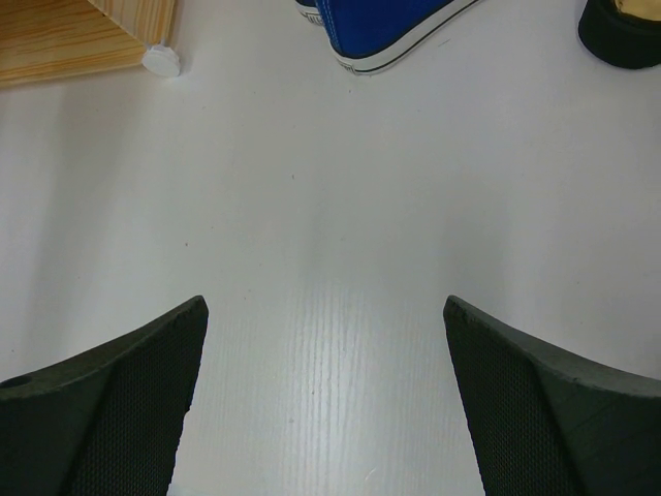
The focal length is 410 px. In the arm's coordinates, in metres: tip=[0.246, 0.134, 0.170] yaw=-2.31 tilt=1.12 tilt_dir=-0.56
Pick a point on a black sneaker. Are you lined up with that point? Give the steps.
Black sneaker: at (618, 30)
Where the gripper would land if lowered straight down: (402, 321)
Gap right in the picture ≈ 0.152 m
Gap up in the picture ≈ 0.175 m
Picture right, in the arm's axes = (cos(yaw), sin(yaw)) = (cos(-2.31), sin(-2.31)) = (-0.674, -0.739)
Picture up, in the arm's axes = (-sin(yaw), cos(yaw)) = (0.739, -0.674)
Move = gap right × picture right + gap up × picture up = 0.152 × (-0.674, -0.739) + 0.175 × (0.739, -0.674) = (0.027, -0.230) m
New position = tip + move = (0.246, 0.134) + (0.027, -0.230) = (0.273, -0.096) m
Length of the move = √(0.027² + (-0.230)²) = 0.232 m
Lined up (within 0.02 m)? 0.232 ≥ 0.02, so no
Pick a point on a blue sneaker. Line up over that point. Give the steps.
Blue sneaker: at (373, 33)
Where the gripper would land if lowered straight down: (402, 321)
Gap right in the picture ≈ -0.004 m
Gap up in the picture ≈ 0.215 m
Picture right, in the arm's axes = (cos(yaw), sin(yaw)) = (cos(-2.31), sin(-2.31)) = (-0.674, -0.739)
Picture up, in the arm's axes = (-sin(yaw), cos(yaw)) = (0.739, -0.674)
Move = gap right × picture right + gap up × picture up = -0.004 × (-0.674, -0.739) + 0.215 × (0.739, -0.674) = (0.162, -0.142) m
New position = tip + move = (0.246, 0.134) + (0.162, -0.142) = (0.408, -0.008) m
Length of the move = √(0.162² + (-0.142)²) = 0.215 m
Lined up already (within 0.02 m)? 0.215 ≥ 0.02, so no
